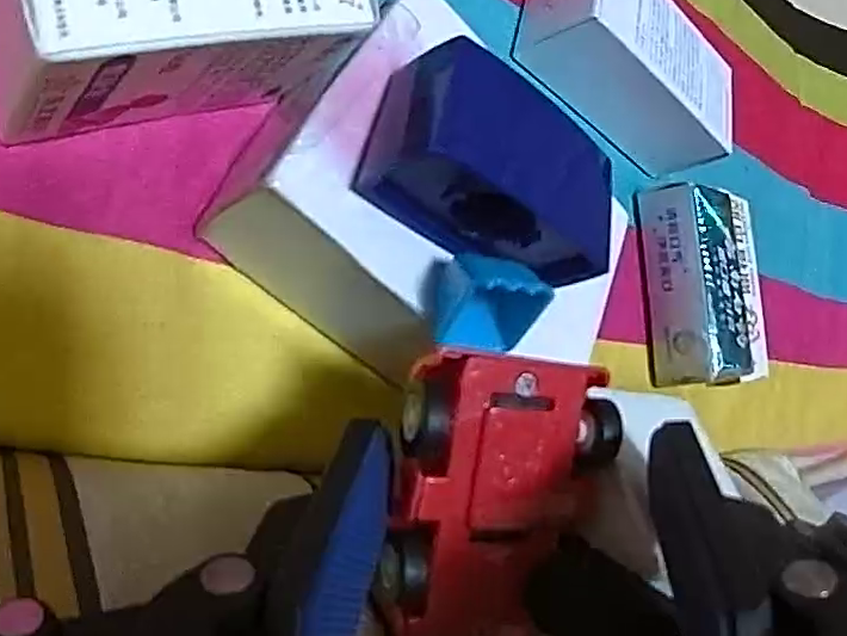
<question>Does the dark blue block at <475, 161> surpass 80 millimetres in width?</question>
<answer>No.</answer>
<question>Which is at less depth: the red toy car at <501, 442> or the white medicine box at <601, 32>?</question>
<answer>The red toy car.</answer>
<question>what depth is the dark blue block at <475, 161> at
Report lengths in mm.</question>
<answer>~124 millimetres.</answer>
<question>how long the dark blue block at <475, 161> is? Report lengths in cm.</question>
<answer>~5.1 centimetres.</answer>
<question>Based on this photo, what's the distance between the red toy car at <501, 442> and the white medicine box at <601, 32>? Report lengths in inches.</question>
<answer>~5.5 inches.</answer>
